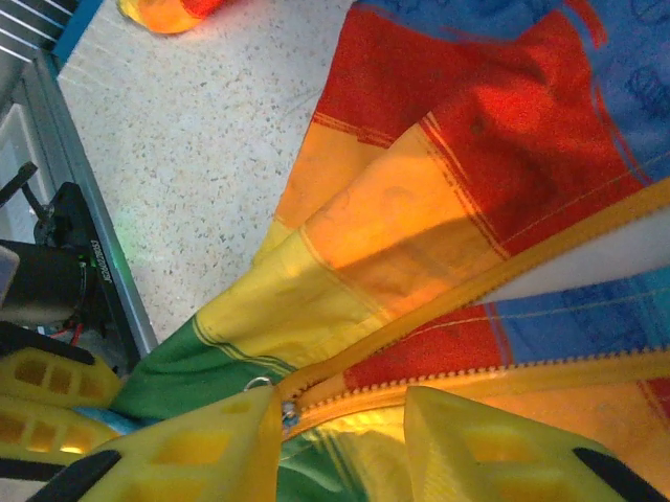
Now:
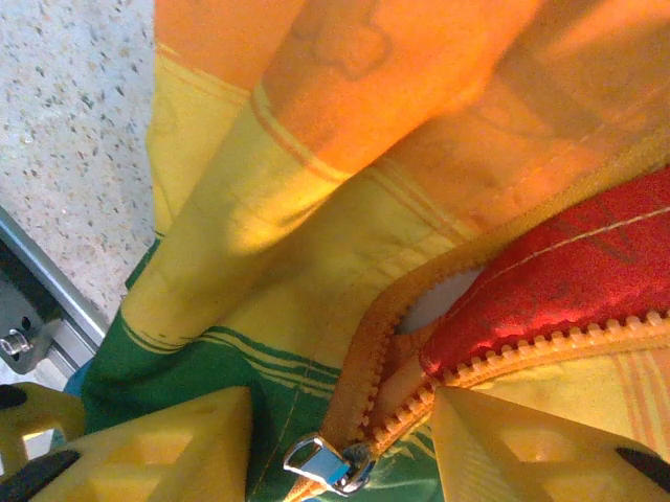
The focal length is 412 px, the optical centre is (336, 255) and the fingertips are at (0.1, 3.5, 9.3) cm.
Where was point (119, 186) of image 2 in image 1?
[221, 286]
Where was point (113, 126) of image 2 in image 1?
[231, 252]
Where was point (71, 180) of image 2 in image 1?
[192, 279]
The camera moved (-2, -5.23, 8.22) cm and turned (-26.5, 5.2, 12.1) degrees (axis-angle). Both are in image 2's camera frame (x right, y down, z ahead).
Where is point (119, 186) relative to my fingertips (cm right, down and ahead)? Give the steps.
Same point in image 1: (221, 286)
Lens distortion: small
With the camera's turn undone = (221, 286) rotated by (26.5, -5.2, -12.1) degrees = (159, 118)
Disparity in y = 118 − 186 = -68 px
Pixels from centre = 118 − 255 = -137 px
Depth = (focal length × move down − pixels from centre × move ahead) / disparity = (412 × (-5.23) − (-137) × 8.22) / (-68) = (-2154.76 − (-1126.14)) / (-68) = -1028.62 / (-68) = 15.1 cm
Right of the camera = (x − centre x) × depth / focal length = (119 − 336) × 15.1 / 412 = -8.0 cm
Down from the camera = (y − centre y) × depth / focal length = (186 − 255) × 15.1 / 412 = -2.5 cm
Offset = (right, down, depth) − fingertips = (-8.0, -2.5, 15.1) − (0.1, 3.5, 9.3) = (-8.1, -6.0, 5.8) cm
Between the fingers? no
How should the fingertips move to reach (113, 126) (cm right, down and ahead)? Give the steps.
Same point in image 1: (231, 252)
Lens distortion: too large to triangulate
Estimated depth ≈ 14.3 cm
Right of the camera = (x − centre x) × depth / focal length = (113 − 336) × 14.3 / 412 = -7.7 cm
Down from the camera = (y − centre y) × depth / focal length = (126 − 255) × 14.3 / 412 = -4.5 cm
Offset = (right, down, depth) − fingertips = (-7.7, -4.5, 14.3) − (0.1, 3.5, 9.3) = (-7.8, -8.0, 5.0) cm
Between the fingers? no
